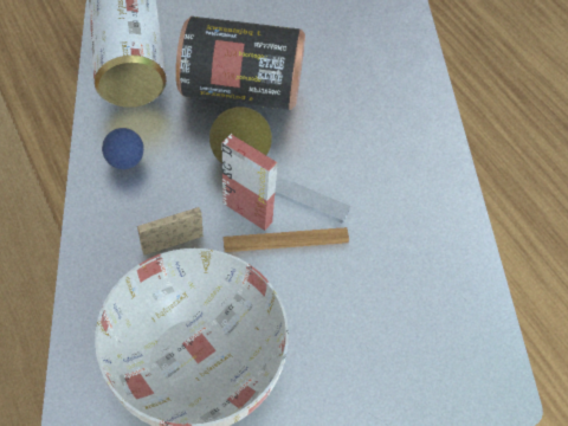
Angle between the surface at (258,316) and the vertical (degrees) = 36
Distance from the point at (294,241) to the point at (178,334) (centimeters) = 12
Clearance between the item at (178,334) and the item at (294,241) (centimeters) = 4
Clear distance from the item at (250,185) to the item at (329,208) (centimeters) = 2
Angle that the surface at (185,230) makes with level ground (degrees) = 90
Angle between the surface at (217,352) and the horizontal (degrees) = 0
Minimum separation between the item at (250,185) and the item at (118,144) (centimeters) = 8
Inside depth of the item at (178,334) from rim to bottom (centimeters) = 5
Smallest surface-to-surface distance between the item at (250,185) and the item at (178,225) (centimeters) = 3
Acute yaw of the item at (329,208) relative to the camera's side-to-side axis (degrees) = 26
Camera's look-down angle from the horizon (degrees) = 56
